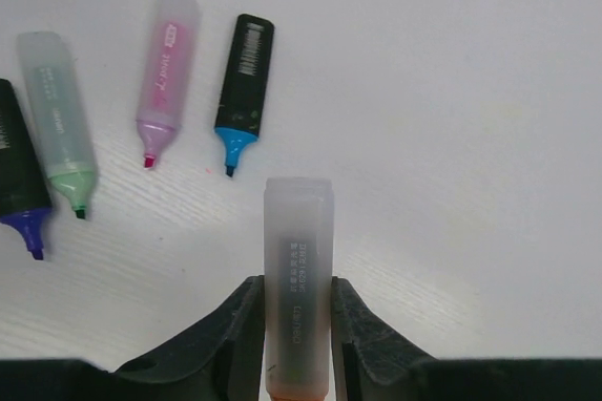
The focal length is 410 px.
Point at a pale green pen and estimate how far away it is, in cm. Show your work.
Pixel: (65, 146)
Edges: (40, 32), (80, 217)
Size in pixels = sqrt((80 - 40)**2 + (217 - 32)**2) = 189 px
Real size ~ 10.7 cm
Distance from the camera = focal length * real size / size in pixels = 410 * 10.7 / 189 = 23.2 cm
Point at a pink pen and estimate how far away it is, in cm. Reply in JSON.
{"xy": [178, 17], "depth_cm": 23.9}
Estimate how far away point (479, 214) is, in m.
0.298
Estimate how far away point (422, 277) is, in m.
0.288
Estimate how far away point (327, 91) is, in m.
0.271
